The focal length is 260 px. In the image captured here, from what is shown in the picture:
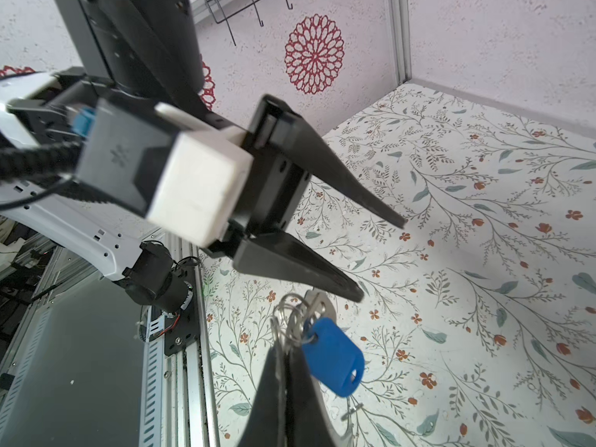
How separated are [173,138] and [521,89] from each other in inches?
27.53

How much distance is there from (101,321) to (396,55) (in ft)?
3.32

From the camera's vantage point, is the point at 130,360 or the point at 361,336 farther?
the point at 130,360

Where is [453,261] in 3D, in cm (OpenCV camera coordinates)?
(22.5, 5.1, 39.1)

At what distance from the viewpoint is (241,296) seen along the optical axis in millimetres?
494

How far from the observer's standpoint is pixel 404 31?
693 mm

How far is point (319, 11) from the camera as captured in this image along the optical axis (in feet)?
2.03

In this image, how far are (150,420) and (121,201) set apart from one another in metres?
0.48

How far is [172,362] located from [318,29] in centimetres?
75.8

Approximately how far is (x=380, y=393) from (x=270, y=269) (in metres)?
0.27

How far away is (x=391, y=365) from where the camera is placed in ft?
1.12

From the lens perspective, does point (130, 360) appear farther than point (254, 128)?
Yes

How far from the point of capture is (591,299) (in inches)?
12.25

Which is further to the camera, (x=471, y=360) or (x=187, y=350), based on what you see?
(x=187, y=350)

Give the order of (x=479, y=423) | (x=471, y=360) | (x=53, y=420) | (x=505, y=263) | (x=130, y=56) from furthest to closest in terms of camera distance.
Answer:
1. (x=53, y=420)
2. (x=505, y=263)
3. (x=471, y=360)
4. (x=479, y=423)
5. (x=130, y=56)

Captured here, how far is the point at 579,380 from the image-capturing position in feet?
0.91

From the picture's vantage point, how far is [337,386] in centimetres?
11.0

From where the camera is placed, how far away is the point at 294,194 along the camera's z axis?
0.19m

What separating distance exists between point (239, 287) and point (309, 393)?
1.498ft

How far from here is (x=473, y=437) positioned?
0.28 meters

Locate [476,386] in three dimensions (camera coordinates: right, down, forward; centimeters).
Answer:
(19.6, 16.7, 30.2)

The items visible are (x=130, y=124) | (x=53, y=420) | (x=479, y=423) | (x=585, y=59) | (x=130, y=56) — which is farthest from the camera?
(x=53, y=420)

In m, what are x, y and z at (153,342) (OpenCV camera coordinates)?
(-0.282, 0.215, 0.500)
